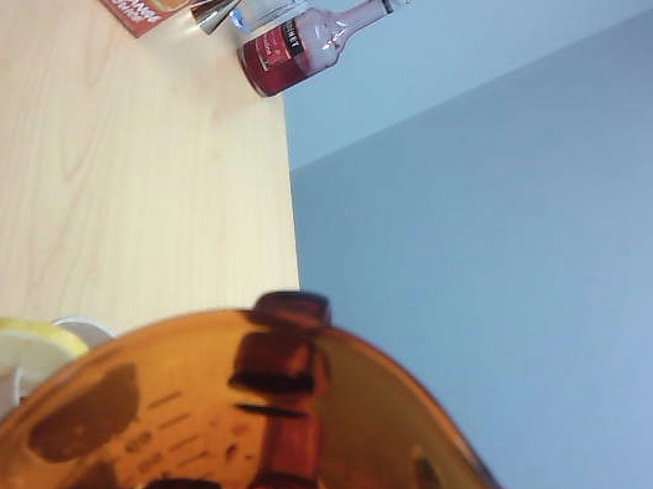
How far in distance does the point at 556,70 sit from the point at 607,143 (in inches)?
15.62

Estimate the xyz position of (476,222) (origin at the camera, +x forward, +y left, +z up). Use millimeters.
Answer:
(1930, -507, 73)

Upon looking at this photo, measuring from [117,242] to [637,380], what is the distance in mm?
1451

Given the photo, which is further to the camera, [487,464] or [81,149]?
[487,464]

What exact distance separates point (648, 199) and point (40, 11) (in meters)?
1.69

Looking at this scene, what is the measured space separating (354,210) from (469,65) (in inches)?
27.01

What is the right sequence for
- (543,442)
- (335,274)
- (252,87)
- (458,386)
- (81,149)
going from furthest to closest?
(335,274) → (458,386) → (543,442) → (252,87) → (81,149)

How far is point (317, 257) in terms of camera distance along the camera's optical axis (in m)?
2.21

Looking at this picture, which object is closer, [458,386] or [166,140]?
[166,140]

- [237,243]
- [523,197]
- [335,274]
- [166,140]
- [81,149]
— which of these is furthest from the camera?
[335,274]

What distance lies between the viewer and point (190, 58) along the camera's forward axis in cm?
71.9

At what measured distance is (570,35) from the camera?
2057 millimetres

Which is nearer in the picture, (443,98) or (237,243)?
(237,243)

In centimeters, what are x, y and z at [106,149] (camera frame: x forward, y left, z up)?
(49.7, 19.5, 8.4)

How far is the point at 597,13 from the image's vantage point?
1.99 metres

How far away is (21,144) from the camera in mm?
410

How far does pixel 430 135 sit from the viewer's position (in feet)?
7.29

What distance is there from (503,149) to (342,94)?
0.64 m

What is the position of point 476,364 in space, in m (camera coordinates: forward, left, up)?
(1.703, -0.449, -0.360)

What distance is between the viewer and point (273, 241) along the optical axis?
2.469 feet

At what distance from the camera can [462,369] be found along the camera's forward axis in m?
1.71

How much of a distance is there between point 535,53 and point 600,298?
38.73 inches

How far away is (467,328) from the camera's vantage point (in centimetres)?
176.8
